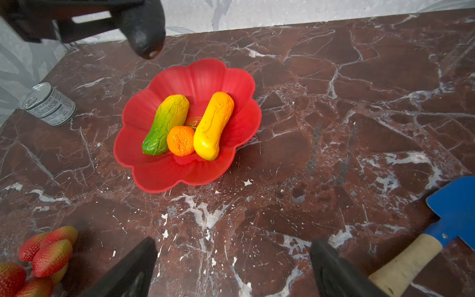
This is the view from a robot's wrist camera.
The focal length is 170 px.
How far is the orange ball seen at (180, 135) located from the silver tin can seen at (45, 102)? Reply in plain English.
Answer:
Approximately 35.5 centimetres.
How wide should I open the fingers to get around the orange ball? Reply in plain English.
Answer:
Just about 4.2 centimetres.
Length of the straight line joining the fruit bowl seen at (197, 81) and the blue toy shovel seen at (411, 258)? Reply in plain English.
Answer:
roughly 39.2 centimetres
